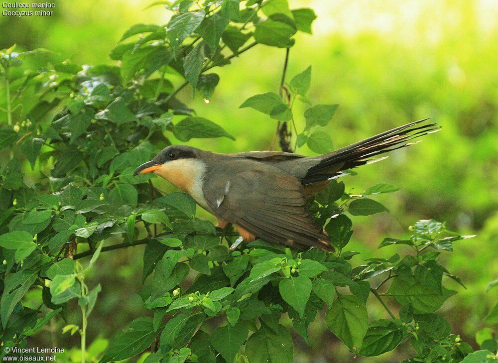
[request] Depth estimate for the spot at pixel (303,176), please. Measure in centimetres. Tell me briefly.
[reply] The spot at pixel (303,176) lies at roughly 77.2 centimeters from the camera.
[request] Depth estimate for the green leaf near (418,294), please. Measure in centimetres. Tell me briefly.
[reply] The green leaf near (418,294) lies at roughly 68.7 centimeters from the camera.
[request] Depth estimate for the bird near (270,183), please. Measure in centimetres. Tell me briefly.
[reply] The bird near (270,183) lies at roughly 75.9 centimeters from the camera.
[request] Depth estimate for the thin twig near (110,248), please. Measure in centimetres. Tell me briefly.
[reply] The thin twig near (110,248) lies at roughly 69.1 centimeters from the camera.
